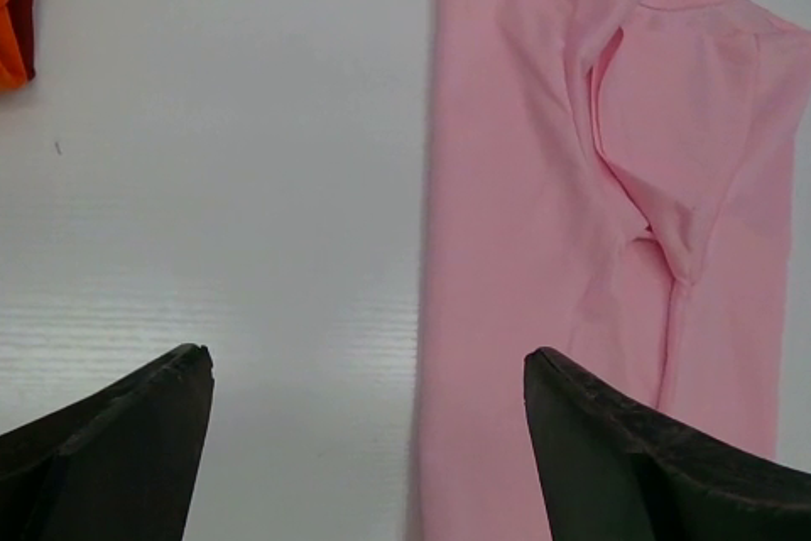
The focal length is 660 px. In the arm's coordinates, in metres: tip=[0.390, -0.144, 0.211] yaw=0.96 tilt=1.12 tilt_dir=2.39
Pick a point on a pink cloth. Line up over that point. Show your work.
Pink cloth: pixel (617, 117)
Going straight down, the gripper lands at: (281, 397)
Offset right in the picture ≈ 0.200 m
Offset up in the picture ≈ 0.172 m
Picture right, in the arm's axes = (cos(yaw), sin(yaw)) = (cos(0.96), sin(0.96)) = (0.574, 0.819)
Picture up, in the arm's axes = (-sin(yaw), cos(yaw)) = (-0.819, 0.574)
Move = offset right × picture right + offset up × picture up = 0.200 × (0.574, 0.819) + 0.172 × (-0.819, 0.574) = (-0.026, 0.263) m
Goal = tip + move = (0.390, -0.144) + (-0.026, 0.263) = (0.364, 0.119) m
Distance to move = √((-0.026)² + 0.263²) = 0.264 m
Lined up already (within 0.02 m)? 0.264 ≥ 0.02, so no
